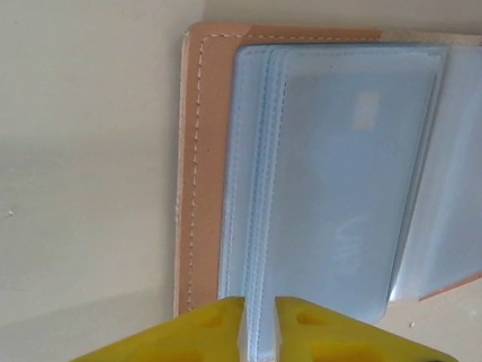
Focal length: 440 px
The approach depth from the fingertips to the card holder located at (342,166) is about 4.1 centimeters.
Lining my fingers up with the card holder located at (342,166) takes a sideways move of 2.3 centimeters to the right.
